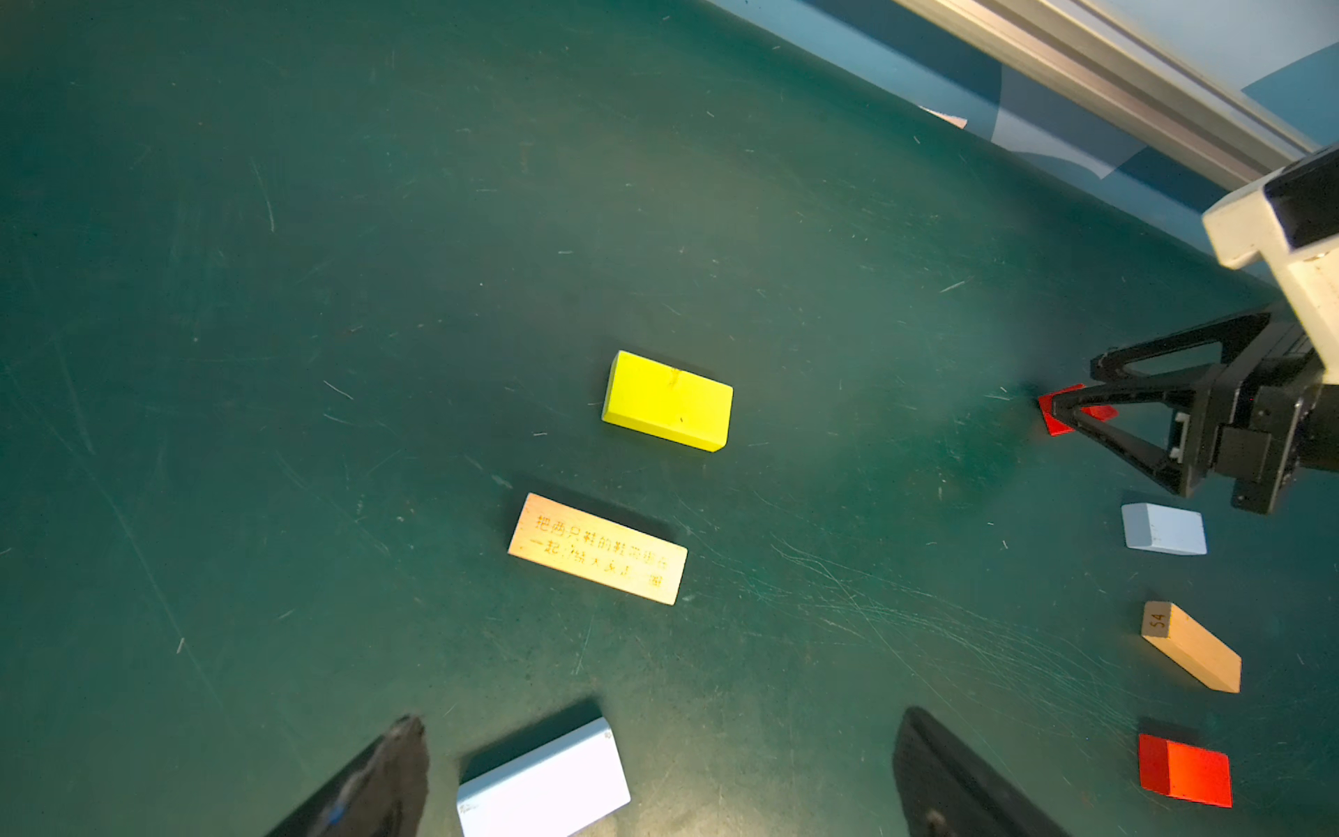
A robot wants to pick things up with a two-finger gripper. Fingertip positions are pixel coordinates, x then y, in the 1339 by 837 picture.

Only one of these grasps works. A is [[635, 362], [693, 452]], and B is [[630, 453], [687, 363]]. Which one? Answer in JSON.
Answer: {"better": "B", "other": "too_narrow"}

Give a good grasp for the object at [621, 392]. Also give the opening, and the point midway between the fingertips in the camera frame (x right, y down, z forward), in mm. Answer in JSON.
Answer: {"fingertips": [[653, 460], [673, 358]], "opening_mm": 50, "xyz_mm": [0, -12, 228]}

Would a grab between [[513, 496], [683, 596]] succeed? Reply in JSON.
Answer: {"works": true}

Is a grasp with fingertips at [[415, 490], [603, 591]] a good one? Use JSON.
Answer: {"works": false, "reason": "finger_hits_object"}

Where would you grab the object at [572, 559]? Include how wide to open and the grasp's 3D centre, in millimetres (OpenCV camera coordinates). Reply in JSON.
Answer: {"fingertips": [[582, 607], [615, 498]], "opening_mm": 46, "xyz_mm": [-29, 48, 207]}

